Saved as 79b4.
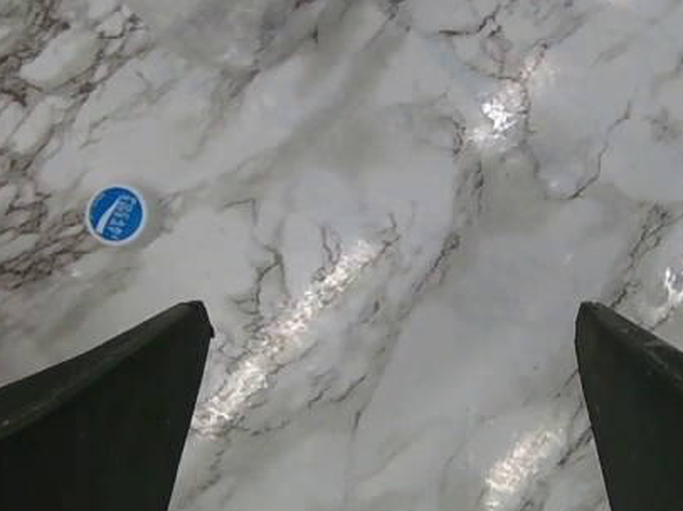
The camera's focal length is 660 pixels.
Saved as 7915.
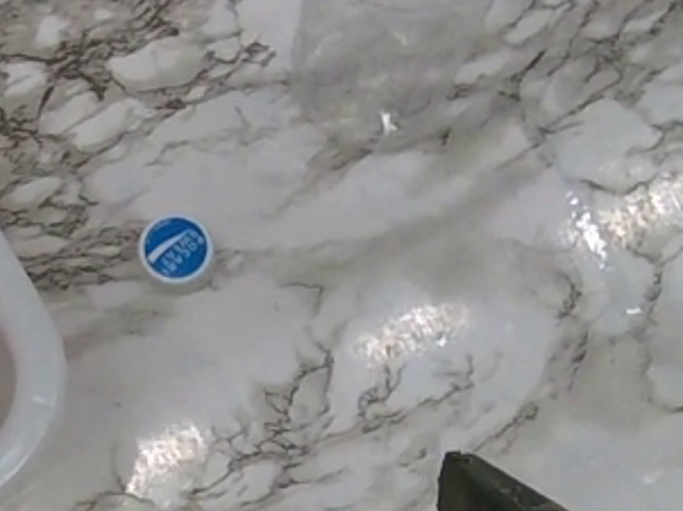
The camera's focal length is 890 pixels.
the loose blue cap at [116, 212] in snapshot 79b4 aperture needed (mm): 27
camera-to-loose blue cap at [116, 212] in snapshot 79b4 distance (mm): 292
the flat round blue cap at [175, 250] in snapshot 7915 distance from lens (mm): 342
